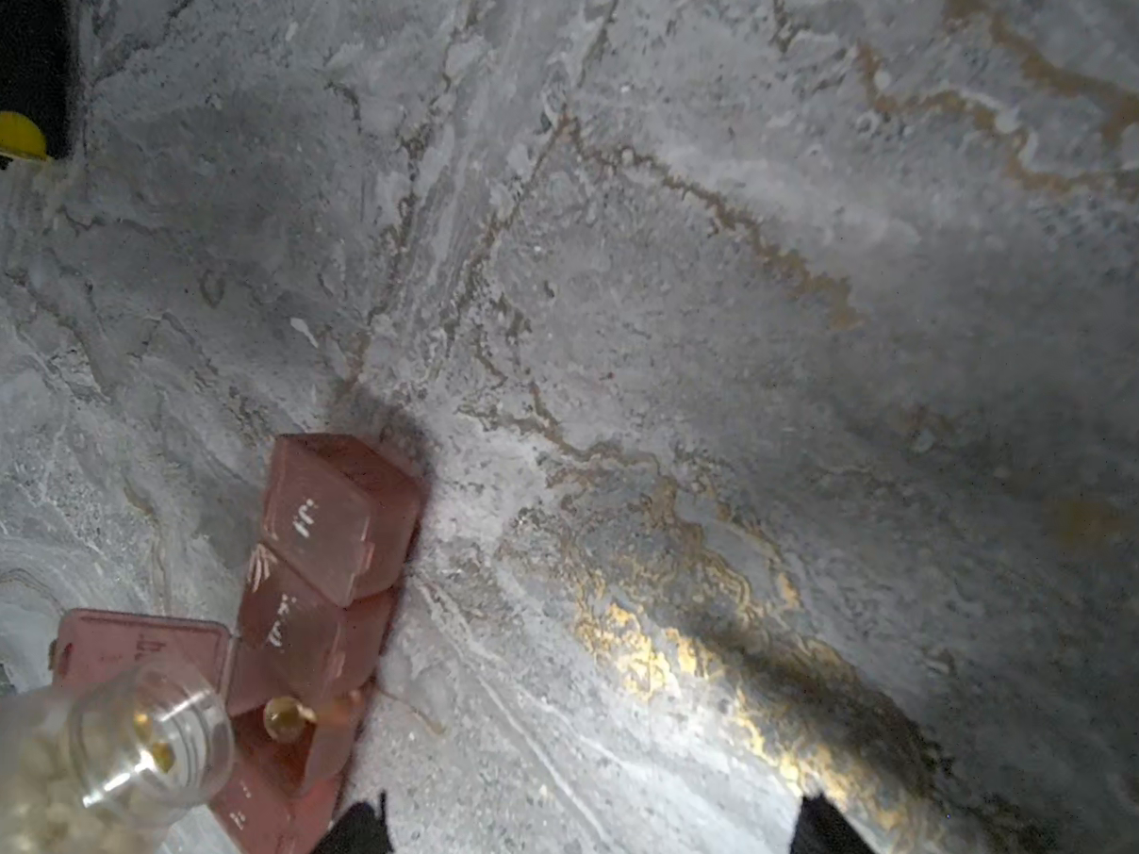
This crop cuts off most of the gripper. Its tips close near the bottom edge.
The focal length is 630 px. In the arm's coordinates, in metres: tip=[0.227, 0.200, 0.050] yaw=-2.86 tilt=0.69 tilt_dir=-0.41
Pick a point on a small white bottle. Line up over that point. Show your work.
Small white bottle: pixel (8, 829)
Going straight down, the gripper lands at: (692, 732)
Error right in the picture ~ -0.119 m
Error up in the picture ~ -0.019 m
Picture right, in the arm's axes = (cos(yaw), sin(yaw)) = (cos(-2.86), sin(-2.86)) = (-0.961, -0.278)
Picture up, in the arm's axes = (-sin(yaw), cos(yaw)) = (0.278, -0.961)
Move = error right * picture right + error up * picture up = -0.119 * (-0.961, -0.278) + (-0.019) * (0.278, -0.961) = (0.109, 0.051) m
New position = tip + move = (0.227, 0.200) + (0.109, 0.051) = (0.336, 0.251) m
Length of the move = sqrt(0.109**2 + 0.051**2) = 0.120 m
Already lined up (within 0.02 m)? 0.120 >= 0.02, so no
